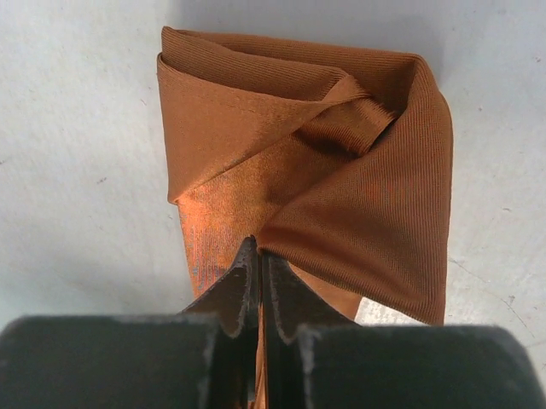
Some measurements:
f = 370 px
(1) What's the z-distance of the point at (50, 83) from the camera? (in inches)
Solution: Roughly 6.0 in.
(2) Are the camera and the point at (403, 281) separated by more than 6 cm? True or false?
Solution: True.
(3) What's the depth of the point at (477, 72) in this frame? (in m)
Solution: Roughly 0.119 m.
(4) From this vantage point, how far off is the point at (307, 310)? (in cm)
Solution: Roughly 8.0 cm.
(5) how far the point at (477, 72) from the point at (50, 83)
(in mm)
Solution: Roughly 163 mm.
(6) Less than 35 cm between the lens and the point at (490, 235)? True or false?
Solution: True.
